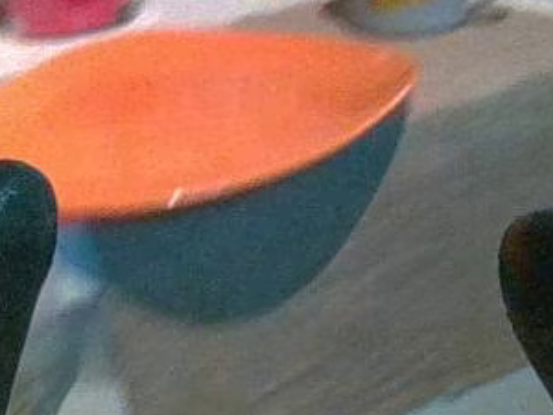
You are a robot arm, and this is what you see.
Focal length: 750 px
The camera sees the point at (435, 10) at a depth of 0.447 m.
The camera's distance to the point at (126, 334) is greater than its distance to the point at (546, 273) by 0.240 m.
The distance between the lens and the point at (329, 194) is 0.347 m.
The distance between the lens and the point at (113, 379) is 0.347 m.
